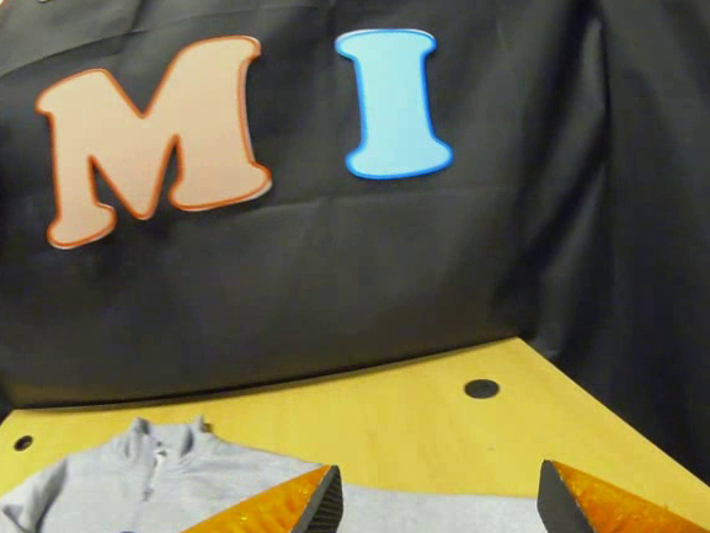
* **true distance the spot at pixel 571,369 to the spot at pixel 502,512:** 0.51m.
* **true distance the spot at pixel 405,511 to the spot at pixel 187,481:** 0.26m.
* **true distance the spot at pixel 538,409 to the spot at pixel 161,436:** 0.54m.
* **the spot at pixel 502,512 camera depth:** 0.29m.
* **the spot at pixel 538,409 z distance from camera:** 0.44m.
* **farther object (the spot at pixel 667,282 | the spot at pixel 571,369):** The spot at pixel 571,369.
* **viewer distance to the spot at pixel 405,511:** 0.32m.
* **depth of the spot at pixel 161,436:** 0.48m.
